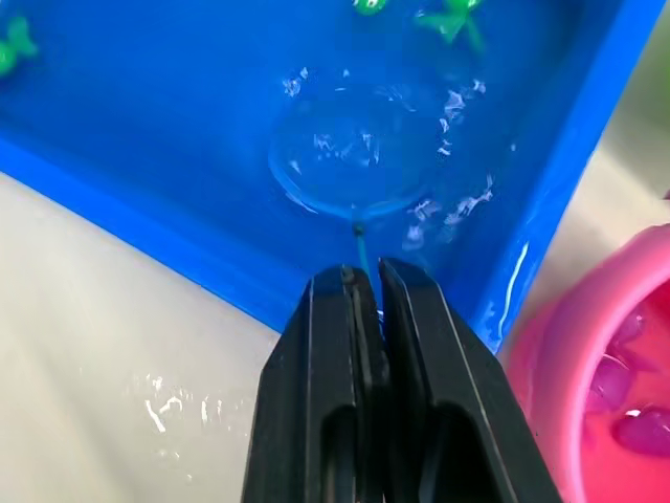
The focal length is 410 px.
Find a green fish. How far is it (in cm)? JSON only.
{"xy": [450, 23], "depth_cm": 17.2}
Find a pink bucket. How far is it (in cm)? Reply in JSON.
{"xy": [589, 364], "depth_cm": 9.8}
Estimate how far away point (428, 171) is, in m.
0.163
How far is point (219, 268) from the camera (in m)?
0.119
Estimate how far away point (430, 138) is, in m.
0.165
